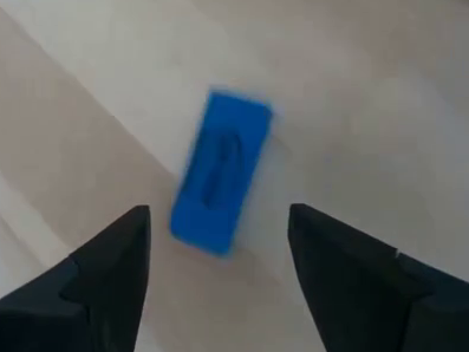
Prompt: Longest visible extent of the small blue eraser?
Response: 4.8 cm

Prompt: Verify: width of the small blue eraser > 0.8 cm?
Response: yep

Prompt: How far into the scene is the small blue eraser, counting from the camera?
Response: 11.4 cm

